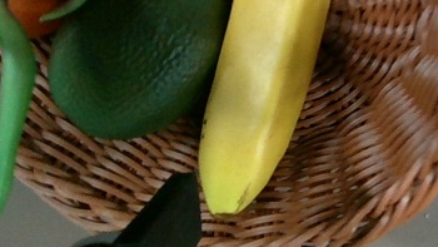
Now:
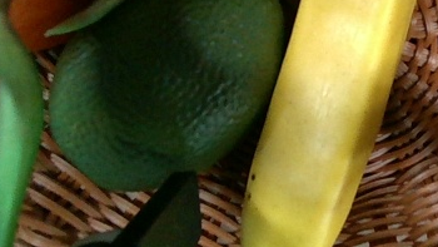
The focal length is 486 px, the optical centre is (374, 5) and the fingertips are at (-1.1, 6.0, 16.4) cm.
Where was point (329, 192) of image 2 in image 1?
[261, 129]
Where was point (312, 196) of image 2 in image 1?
[248, 132]
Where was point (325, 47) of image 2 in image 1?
[254, 19]
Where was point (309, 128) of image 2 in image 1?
[244, 81]
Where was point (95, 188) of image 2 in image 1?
[91, 142]
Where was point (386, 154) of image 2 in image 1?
[326, 108]
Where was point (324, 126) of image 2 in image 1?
[255, 79]
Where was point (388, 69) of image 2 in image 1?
[308, 33]
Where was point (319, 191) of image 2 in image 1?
[254, 128]
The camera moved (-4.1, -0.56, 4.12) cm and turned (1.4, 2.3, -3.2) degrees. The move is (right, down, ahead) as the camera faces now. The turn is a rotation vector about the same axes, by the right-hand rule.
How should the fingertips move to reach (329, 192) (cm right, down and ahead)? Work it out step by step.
Match in image 1: (261, 129)
Lens distortion: small
Corrected for the turn = (261, 129) rotated by (-1.4, -2.3, 3.2) degrees = (232, 136)
Disparity in x = 232 - 329 = -97 px
Pixels from centre = 232 - 374 = -142 px
Depth = (focal length * move right - pixels from centre * move ahead) / disparity = (486 * (-4.1) - (-142) * 4.12) / (-97) = (-1992.6 - (-585.04)) / (-97) = -1407.56 / (-97) = 14.5 cm
Right of the camera = (x - centre x) * depth / focal length = (329 - 374) * 14.5 / 486 = -1.3 cm
Down from the camera = (y - centre y) * depth / focal length = (192 - 5) * 14.5 / 486 = 5.6 cm
Offset = (right, down, depth) - fingertips = (-1.3, 5.6, 14.5) - (-1.1, 6.0, 16.4) = (-0.2, -0.4, -1.9) cm
Would closing now pinch that exact spot? yes
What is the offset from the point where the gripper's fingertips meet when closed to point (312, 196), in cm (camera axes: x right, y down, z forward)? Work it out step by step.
Match in image 1: (248, 132)
Lens distortion: small
Corrected for the turn = (248, 132) rotated by (-1.4, -2.3, 3.2) degrees = (219, 138)
Disparity in x = 219 - 312 = -93 px
Pixels from centre = 219 - 374 = -155 px
Depth = (focal length * move right - pixels from centre * move ahead) / disparity = (486 * (-4.1) - (-155) * 4.12) / (-93) = (-1992.6 - (-638.6)) / (-93) = -1354 / (-93) = 14.6 cm
Right of the camera = (x - centre x) * depth / focal length = (312 - 374) * 14.6 / 486 = -1.9 cm
Down from the camera = (y - centre y) * depth / focal length = (196 - 5) * 14.6 / 486 = 5.7 cm
Offset = (right, down, depth) - fingertips = (-1.9, 5.7, 14.6) - (-1.1, 6.0, 16.4) = (-0.8, -0.3, -1.8) cm
Would closing now pinch that exact spot? yes
